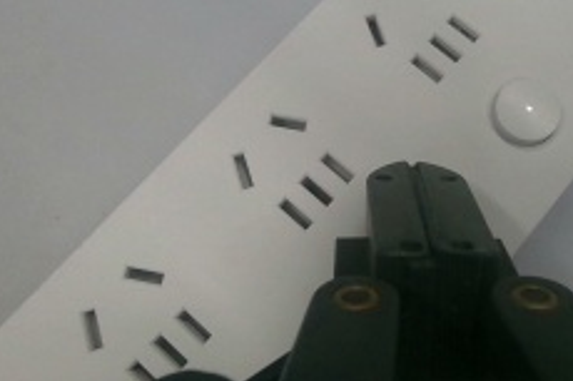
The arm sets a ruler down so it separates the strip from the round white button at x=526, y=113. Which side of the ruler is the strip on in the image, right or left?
left
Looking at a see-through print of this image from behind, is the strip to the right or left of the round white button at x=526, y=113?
right
